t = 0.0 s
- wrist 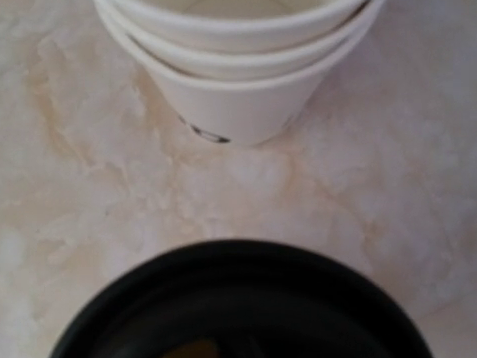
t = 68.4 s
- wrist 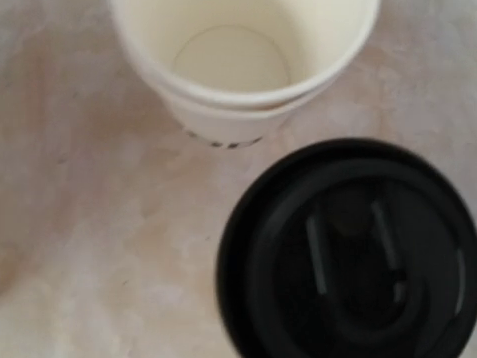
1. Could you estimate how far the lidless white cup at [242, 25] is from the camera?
The camera is 26.6cm from the lidless white cup at [242, 25].
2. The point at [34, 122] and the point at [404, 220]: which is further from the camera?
I'd go with the point at [34, 122].
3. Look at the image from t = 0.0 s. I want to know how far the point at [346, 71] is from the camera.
It's roughly 25.0cm from the lens.
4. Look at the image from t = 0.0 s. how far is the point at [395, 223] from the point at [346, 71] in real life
My estimate is 7.9cm.
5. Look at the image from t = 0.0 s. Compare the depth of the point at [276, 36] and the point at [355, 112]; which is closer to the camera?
The point at [276, 36] is closest.
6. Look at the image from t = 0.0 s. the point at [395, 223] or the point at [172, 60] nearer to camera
The point at [172, 60] is in front.
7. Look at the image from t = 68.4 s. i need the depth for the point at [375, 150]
The point at [375, 150] sits about 16.0cm away.
